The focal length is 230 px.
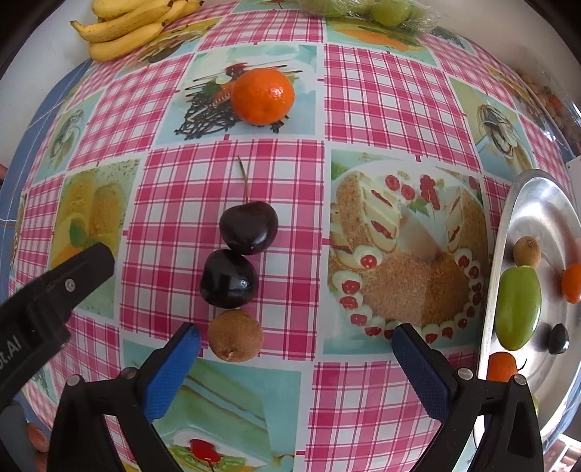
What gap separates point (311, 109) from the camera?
139 mm

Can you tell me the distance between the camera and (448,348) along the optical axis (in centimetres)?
10.1

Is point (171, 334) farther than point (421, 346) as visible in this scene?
Yes

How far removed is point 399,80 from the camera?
0.146m

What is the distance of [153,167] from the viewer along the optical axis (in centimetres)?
13.4

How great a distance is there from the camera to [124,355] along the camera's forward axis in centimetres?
10.5

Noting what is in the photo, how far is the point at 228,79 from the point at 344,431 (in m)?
0.257

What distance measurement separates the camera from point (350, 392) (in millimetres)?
99

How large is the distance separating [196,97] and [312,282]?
164 mm

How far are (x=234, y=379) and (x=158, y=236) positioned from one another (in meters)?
0.094

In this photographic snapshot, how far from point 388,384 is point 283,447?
7.2 cm

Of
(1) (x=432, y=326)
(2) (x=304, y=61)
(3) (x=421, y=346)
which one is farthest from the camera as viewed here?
(2) (x=304, y=61)

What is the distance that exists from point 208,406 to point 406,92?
260 mm

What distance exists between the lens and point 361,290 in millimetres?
112

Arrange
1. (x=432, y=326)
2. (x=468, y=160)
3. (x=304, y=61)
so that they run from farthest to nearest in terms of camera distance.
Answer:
(x=304, y=61) → (x=468, y=160) → (x=432, y=326)

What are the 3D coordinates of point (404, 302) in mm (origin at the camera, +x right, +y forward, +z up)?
(61, 109, -35)

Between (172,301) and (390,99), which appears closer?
(172,301)

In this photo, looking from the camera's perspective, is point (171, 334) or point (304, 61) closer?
point (171, 334)

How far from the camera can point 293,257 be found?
0.384 ft

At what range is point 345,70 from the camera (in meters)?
0.148

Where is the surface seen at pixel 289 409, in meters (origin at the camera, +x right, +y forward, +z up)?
(-0.001, 0.097, -0.092)

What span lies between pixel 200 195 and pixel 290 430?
0.145 meters

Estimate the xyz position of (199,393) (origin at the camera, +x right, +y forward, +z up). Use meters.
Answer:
(-0.052, 0.100, -0.087)
